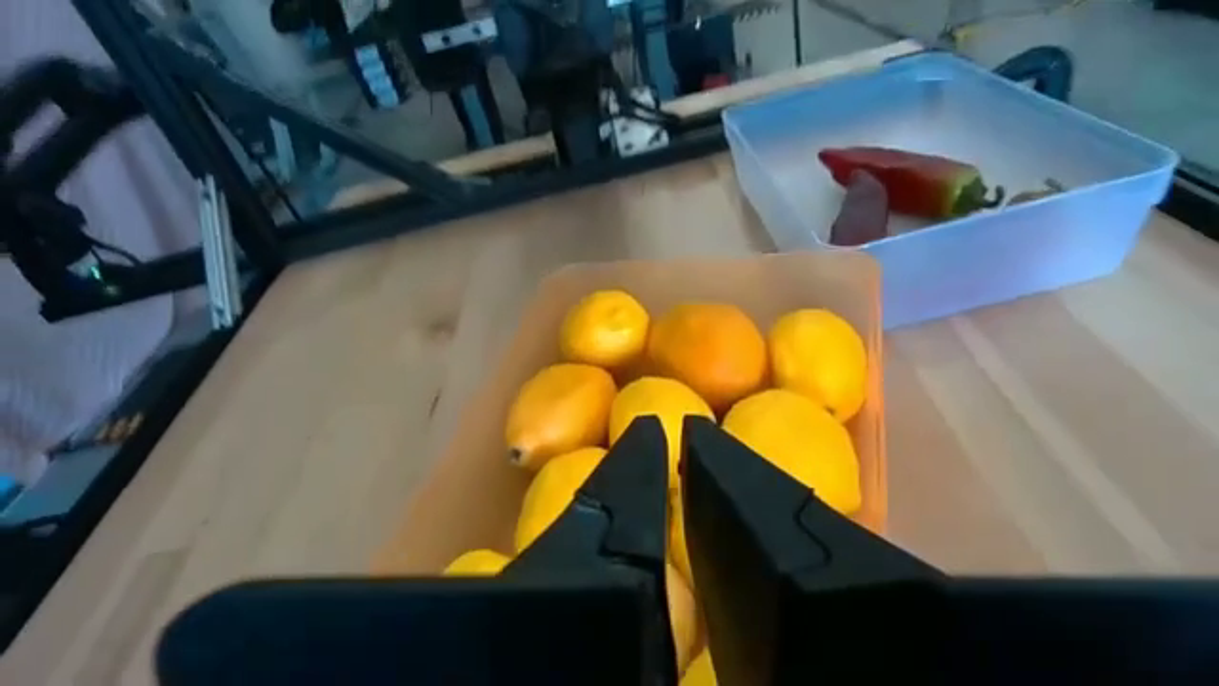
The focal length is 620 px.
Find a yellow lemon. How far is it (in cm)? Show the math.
Location: (776, 420)
Opposite edges: (745, 398), (858, 480)
Size in the image = sqrt((858 - 745)**2 + (480 - 398)**2) = 140 px
True size ~ 5.7 cm
Depth = focal length * true size / size in the image = 620 * 5.7 / 140 = 25.2 cm
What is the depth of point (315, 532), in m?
0.353
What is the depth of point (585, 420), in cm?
29.9
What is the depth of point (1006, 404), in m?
0.306
